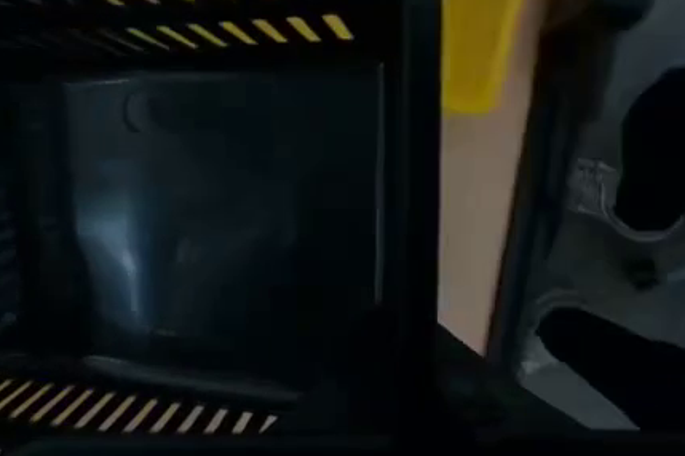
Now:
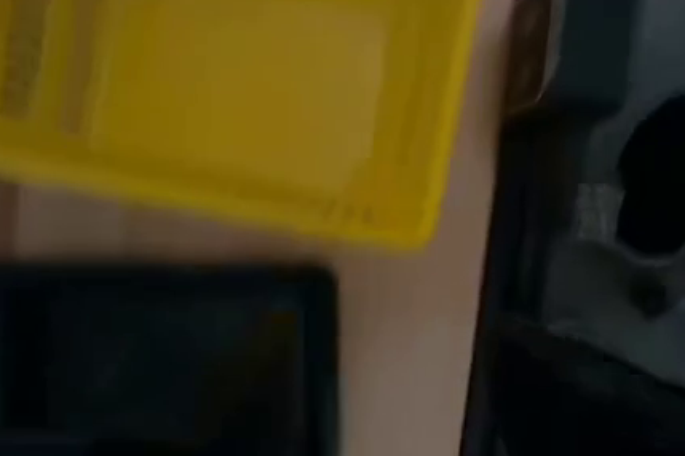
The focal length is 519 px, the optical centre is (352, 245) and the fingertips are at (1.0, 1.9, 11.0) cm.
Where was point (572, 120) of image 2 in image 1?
[599, 37]
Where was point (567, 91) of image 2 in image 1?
out of view
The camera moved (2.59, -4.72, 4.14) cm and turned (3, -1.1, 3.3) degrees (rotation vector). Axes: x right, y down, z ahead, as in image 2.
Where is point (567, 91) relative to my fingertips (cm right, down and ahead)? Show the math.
In image 1: out of view, so can't triangulate
Estimated depth: about 14.9 cm
Right of the camera = (x - centre x) * depth / focal length = (567 - 352) * 14.9 / 519 = 6.2 cm
Down from the camera = (y - centre y) * depth / focal length = (91 - 245) * 14.9 / 519 = -4.4 cm
Offset = (right, down, depth) - fingertips = (6.2, -4.4, 14.9) - (1.0, 1.9, 11.0) = (5.2, -6.3, 3.9) cm
Between the fingers? no
